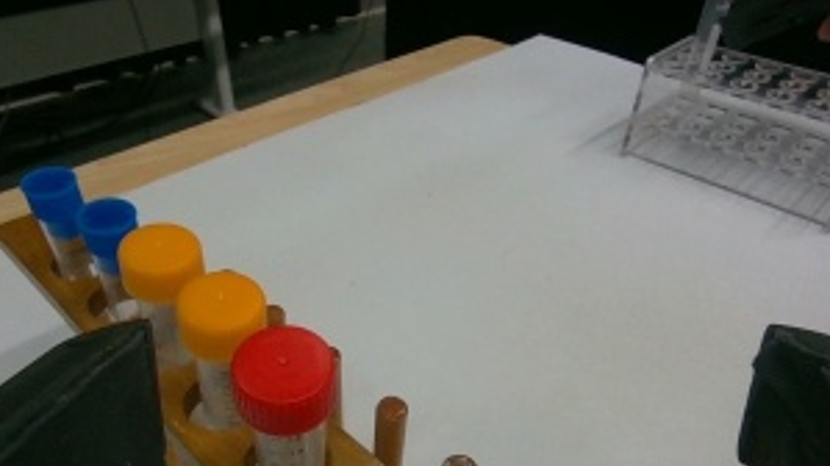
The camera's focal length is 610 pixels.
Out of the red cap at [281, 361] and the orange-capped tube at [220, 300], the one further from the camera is the orange-capped tube.
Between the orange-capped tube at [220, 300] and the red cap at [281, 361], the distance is 1.4 inches.
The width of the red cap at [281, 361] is 0.7 inches.
